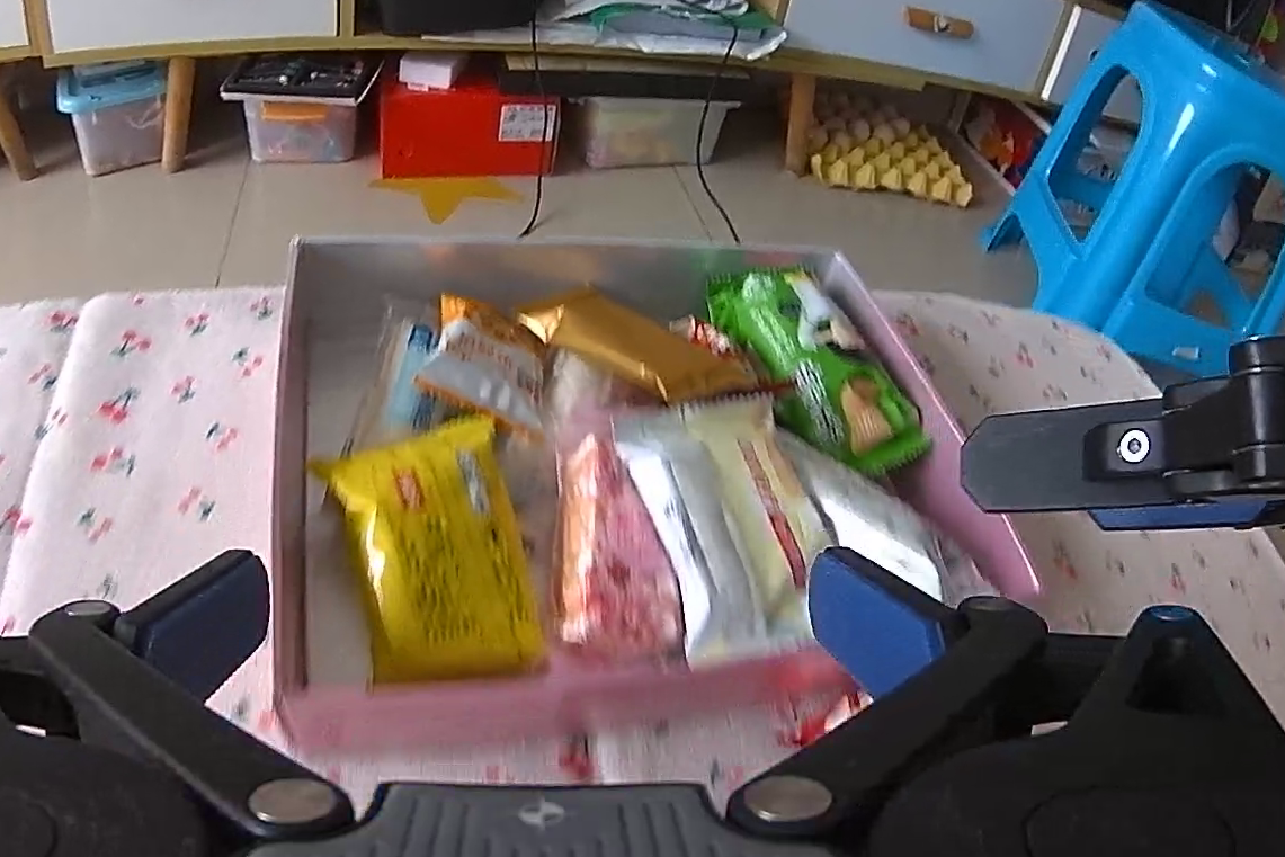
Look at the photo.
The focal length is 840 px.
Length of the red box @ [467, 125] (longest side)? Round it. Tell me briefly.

23 cm, roughly.

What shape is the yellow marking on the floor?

Like a star

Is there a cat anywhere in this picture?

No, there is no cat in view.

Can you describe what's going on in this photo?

A robotic gripper is positioned over an open pink box of colourful wrapped packets on a cherry-patterned cloth, with a blue plastic stool and a low cabinet with storage boxes beneath it in the background.

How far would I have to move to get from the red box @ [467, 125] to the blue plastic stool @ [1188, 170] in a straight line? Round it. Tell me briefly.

Estimated: 87 cm.

